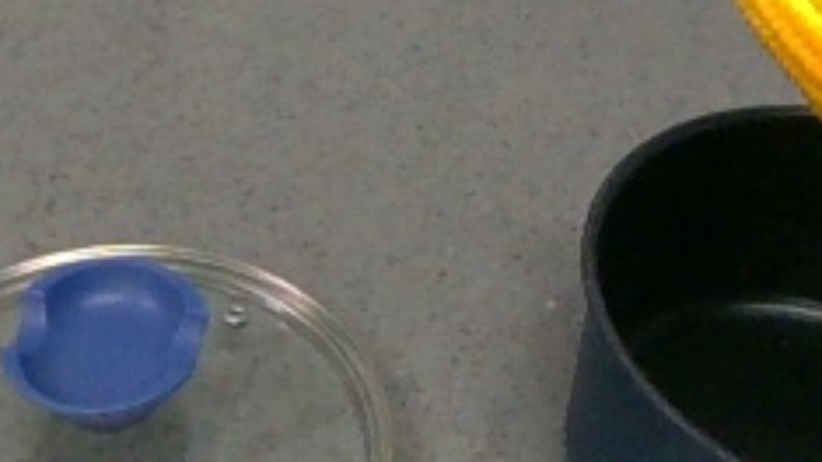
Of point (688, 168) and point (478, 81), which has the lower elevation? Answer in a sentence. Point (478, 81) is lower.
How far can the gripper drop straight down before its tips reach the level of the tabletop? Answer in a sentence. The drop is 0.275 meters.
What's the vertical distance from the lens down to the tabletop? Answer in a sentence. It's 0.347 meters up.
